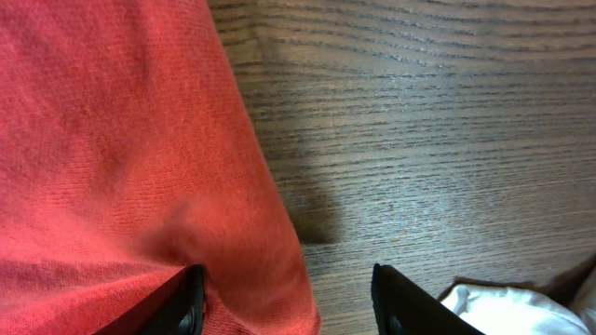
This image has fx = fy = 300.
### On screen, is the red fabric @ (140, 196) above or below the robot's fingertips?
Above

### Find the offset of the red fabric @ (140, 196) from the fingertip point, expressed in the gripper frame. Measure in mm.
Left: 43 mm, up: 29 mm, forward: 1 mm

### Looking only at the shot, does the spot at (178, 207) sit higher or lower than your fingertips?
Higher

